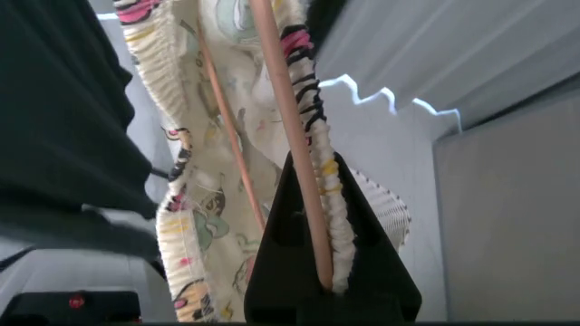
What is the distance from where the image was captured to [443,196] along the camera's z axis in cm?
132.9

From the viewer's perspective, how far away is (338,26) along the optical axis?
1050mm

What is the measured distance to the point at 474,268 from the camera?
1.126 metres

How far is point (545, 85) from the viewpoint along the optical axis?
43.29 inches

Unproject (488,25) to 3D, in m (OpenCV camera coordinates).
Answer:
(0.666, -0.457, 0.961)

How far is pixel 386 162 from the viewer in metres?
1.351

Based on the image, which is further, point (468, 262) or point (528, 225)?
point (468, 262)

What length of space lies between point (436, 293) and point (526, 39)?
3.370 ft

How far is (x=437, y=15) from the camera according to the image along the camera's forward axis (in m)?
0.950

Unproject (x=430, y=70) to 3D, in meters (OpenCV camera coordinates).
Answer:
(0.591, -0.384, 1.202)

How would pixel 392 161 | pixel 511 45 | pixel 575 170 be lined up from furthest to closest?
pixel 392 161
pixel 511 45
pixel 575 170

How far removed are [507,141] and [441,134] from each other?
1.222 feet

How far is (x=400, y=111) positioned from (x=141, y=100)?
3.797 feet

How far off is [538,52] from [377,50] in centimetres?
57.7

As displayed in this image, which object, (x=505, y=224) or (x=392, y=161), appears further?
(x=392, y=161)

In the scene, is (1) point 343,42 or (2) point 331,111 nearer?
(1) point 343,42

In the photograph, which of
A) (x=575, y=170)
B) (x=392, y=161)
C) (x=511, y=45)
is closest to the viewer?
(x=575, y=170)

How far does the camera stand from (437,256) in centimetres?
126.6

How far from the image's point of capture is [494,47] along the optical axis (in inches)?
41.56

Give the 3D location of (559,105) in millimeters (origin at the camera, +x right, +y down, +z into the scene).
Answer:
(909, -192, 964)

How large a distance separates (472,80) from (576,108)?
396 mm

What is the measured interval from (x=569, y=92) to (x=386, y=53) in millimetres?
612

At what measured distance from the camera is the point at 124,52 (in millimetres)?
1150
